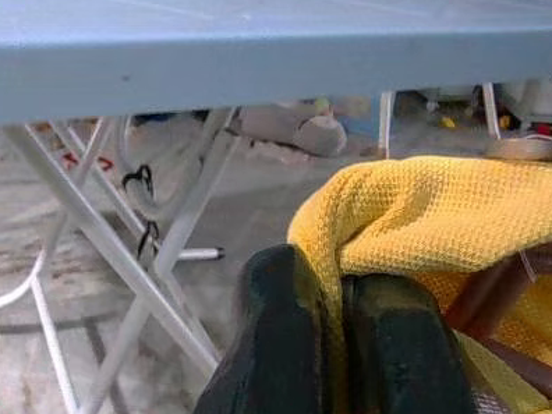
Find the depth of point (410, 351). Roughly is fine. about 7 cm
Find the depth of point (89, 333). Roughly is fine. about 110 cm
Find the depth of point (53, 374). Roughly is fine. about 100 cm
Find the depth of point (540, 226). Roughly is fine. about 8 cm
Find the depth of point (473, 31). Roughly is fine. about 46 cm
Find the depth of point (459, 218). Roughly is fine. about 9 cm
